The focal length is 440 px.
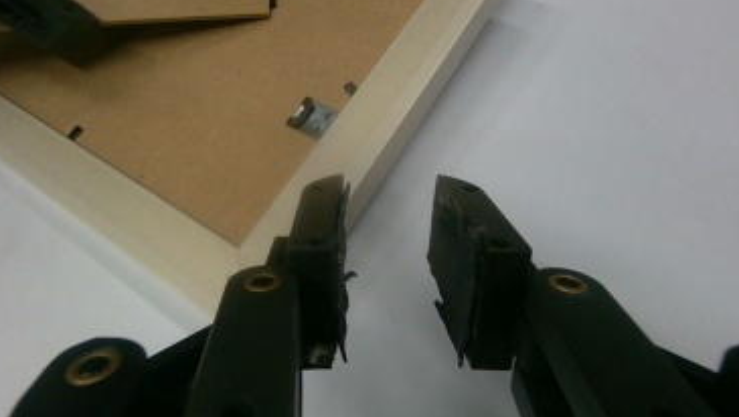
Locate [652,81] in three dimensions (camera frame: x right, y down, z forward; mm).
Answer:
(124, -56, 197)

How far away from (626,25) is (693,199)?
0.323 ft

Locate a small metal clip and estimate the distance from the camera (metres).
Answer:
(312, 114), 0.169 metres

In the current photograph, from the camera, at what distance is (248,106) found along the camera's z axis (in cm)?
17.5

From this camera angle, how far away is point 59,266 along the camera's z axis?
0.17 m

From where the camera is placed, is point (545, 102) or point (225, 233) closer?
point (225, 233)

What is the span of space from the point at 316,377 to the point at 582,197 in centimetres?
11.7

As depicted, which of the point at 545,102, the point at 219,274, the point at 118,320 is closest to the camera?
the point at 219,274

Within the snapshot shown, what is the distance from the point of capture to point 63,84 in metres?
0.19

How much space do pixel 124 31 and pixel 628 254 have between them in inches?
9.28

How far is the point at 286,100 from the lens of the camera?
0.572ft

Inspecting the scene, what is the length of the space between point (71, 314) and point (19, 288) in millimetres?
28

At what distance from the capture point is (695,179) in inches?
6.74

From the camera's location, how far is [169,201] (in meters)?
0.16

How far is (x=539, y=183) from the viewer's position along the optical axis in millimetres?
174

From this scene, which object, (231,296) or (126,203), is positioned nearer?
(231,296)

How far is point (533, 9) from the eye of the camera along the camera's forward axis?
0.742ft

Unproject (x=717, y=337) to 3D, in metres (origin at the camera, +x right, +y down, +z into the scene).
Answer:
(0.108, 0.040, 0.143)
